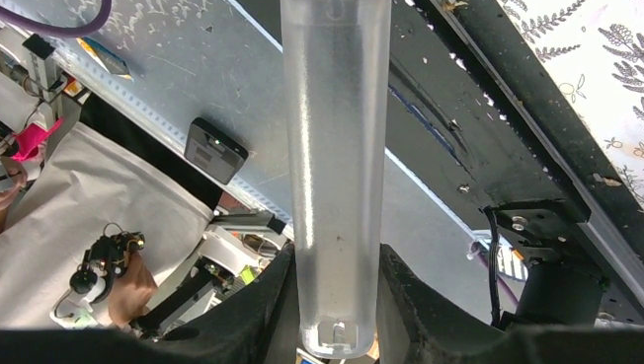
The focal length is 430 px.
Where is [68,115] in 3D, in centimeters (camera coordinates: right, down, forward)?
(-50.0, -13.0, 86.5)

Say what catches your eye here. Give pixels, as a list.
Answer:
- clear plastic scoop (333, 153)

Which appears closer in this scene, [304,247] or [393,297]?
[393,297]

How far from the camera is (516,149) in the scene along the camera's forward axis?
0.300m

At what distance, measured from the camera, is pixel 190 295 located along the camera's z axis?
0.998 meters

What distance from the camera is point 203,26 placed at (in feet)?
1.204

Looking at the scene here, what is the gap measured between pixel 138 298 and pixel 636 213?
2.815ft

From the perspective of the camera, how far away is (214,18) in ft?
1.149

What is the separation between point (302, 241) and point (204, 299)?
0.988m

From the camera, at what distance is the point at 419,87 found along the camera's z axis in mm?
301

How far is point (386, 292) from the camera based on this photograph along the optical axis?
0.093 meters

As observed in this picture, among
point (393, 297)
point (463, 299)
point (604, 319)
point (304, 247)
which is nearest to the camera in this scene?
point (393, 297)

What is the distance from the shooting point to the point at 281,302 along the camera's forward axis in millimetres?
92

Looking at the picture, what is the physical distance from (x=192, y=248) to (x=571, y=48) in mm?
906

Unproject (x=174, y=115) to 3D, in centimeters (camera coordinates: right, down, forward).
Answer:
(-19.7, -8.8, 58.3)

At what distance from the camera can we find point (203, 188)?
0.955 metres

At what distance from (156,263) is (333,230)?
0.923 metres

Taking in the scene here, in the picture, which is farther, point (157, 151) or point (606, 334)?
point (157, 151)
